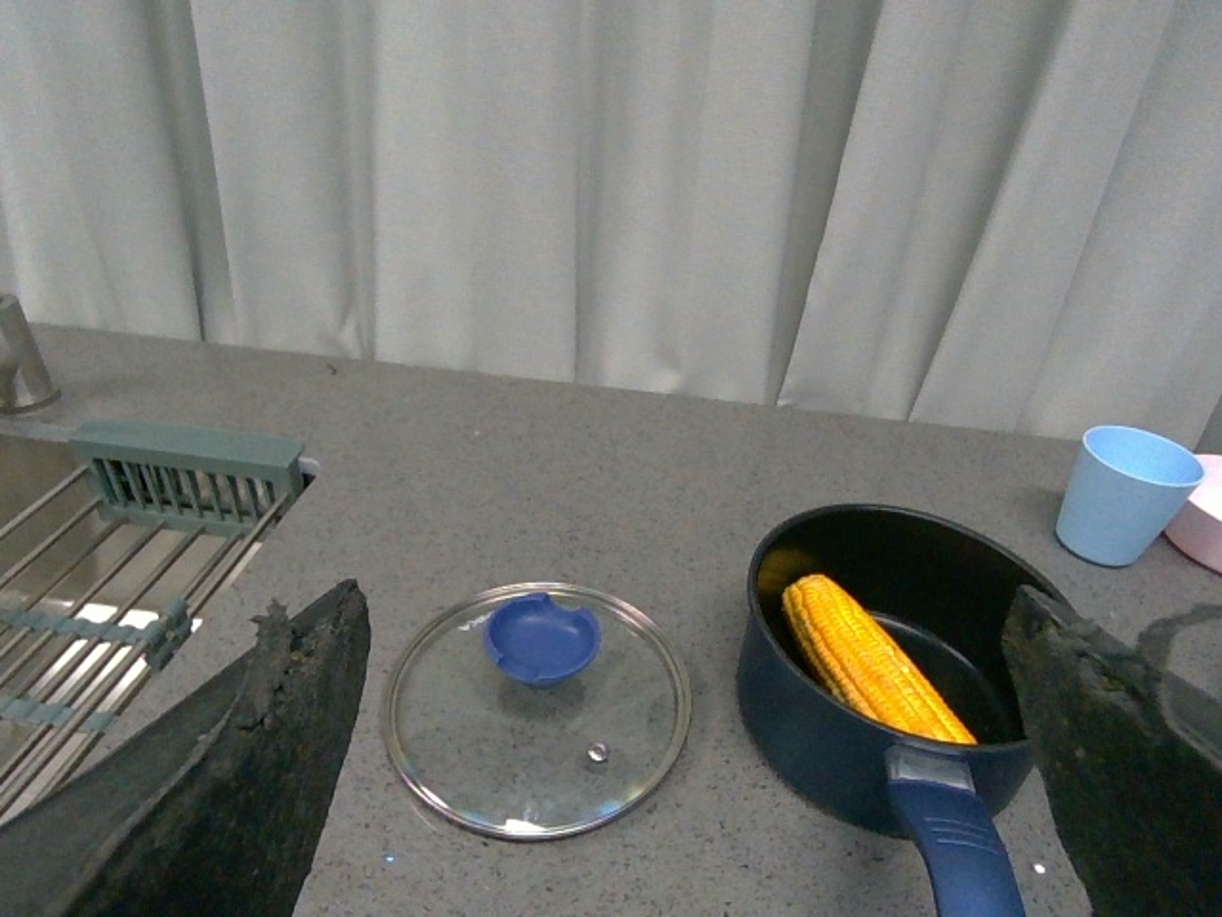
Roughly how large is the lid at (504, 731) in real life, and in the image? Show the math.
Actual size ~ 16.8 cm
Opposite edges: (414, 792), (657, 630)
Size in the image = sqrt((657 - 414)**2 + (792 - 630)**2) = 292 px
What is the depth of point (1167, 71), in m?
0.55
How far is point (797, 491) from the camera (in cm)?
61.1
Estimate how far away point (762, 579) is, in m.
0.42
